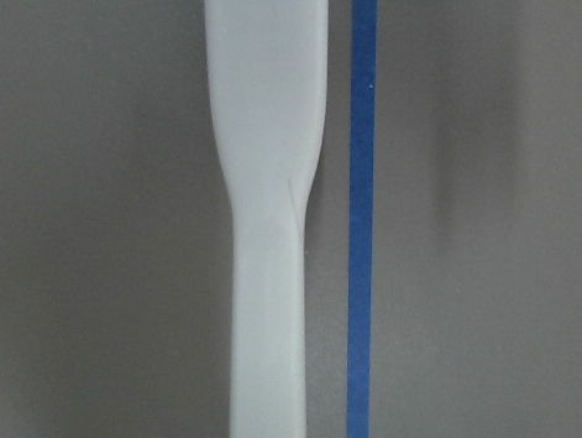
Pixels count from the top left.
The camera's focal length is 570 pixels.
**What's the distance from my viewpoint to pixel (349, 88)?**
roughly 232 mm

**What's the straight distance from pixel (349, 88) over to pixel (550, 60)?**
roughly 83 mm

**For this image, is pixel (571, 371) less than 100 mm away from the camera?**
no

